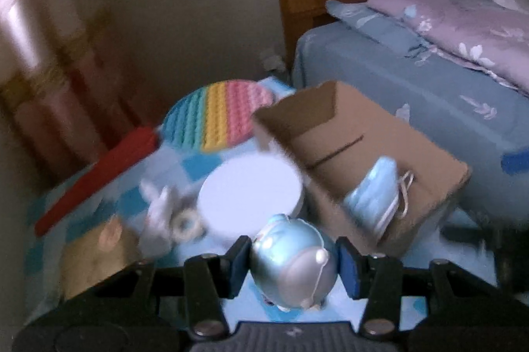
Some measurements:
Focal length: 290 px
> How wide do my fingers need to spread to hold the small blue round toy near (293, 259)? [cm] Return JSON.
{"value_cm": 4.4}
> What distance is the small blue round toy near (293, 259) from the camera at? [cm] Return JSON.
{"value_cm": 12.1}
